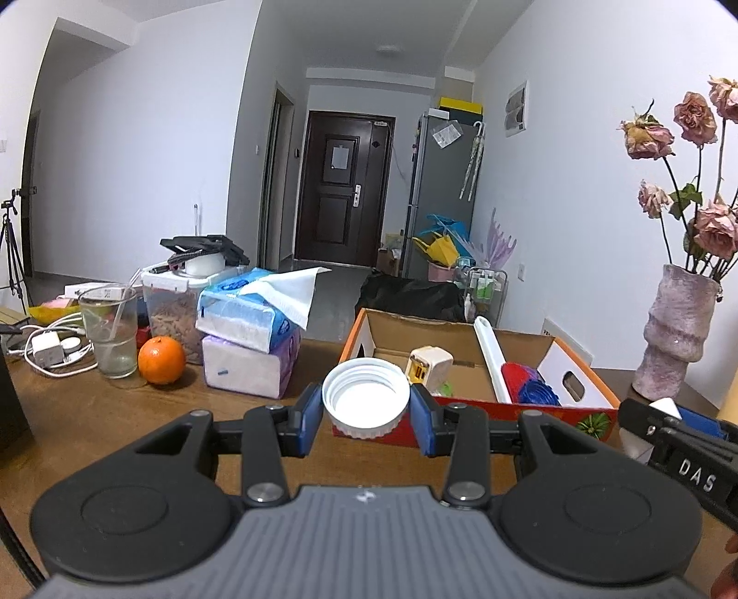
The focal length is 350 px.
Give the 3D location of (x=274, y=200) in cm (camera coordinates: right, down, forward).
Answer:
(-106.8, -122.1, 372.5)

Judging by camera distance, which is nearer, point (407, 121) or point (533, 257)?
point (533, 257)

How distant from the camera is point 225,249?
423 mm

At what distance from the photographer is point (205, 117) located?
218.8cm

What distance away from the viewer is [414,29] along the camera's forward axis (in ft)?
8.09

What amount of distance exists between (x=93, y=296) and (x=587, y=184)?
1561mm

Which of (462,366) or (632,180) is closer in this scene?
(462,366)

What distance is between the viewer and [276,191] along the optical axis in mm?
3731

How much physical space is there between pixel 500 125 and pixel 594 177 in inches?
55.05

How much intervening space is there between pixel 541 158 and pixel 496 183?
0.74 meters

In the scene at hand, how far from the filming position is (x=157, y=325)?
420 millimetres

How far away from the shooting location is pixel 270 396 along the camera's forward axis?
0.39 meters

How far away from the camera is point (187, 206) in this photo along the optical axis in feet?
7.87

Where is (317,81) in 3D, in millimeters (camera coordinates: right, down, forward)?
(-687, -3046, 3899)

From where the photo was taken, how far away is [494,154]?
2.35 metres

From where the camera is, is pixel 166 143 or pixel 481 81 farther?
pixel 481 81

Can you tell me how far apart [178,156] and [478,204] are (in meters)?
2.51
